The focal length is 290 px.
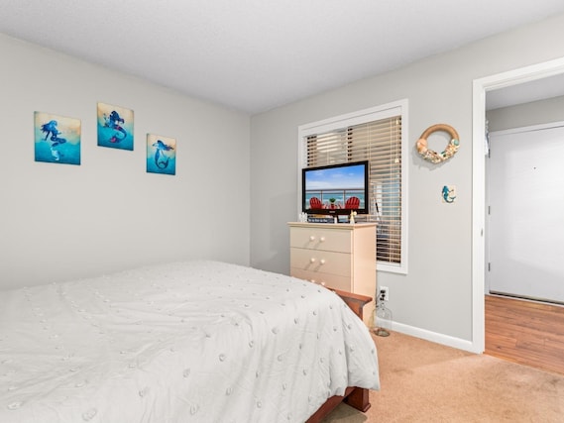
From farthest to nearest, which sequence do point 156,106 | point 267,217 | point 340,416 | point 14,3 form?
point 267,217, point 156,106, point 14,3, point 340,416

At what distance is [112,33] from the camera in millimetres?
2257

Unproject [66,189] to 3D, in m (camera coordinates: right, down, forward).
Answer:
(-1.85, -0.19, 2.60)

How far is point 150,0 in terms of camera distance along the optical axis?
1.90 metres

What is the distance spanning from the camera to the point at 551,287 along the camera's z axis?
11.1 ft

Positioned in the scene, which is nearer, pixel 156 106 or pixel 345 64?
pixel 345 64

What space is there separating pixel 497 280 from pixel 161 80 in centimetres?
479

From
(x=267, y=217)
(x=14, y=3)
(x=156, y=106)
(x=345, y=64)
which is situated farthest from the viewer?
(x=267, y=217)

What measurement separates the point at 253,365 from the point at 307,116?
295cm

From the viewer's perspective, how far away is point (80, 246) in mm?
2667

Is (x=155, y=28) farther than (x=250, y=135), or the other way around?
(x=250, y=135)

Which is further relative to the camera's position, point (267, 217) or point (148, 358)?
point (267, 217)

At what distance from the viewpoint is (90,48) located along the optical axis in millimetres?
2467

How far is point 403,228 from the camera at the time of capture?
8.81 ft

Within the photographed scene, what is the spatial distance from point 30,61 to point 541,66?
12.8ft

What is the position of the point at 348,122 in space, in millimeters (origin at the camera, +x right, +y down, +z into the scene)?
(716, -955, 3097)

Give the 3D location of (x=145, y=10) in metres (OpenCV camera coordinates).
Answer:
(-0.91, -1.35, 2.00)

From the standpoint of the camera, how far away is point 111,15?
2056 mm

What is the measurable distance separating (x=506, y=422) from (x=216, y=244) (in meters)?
3.09

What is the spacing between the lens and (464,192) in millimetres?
2331

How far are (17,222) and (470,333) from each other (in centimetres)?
371

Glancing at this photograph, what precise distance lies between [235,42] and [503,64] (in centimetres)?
207

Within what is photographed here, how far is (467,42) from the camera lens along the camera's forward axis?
228 centimetres
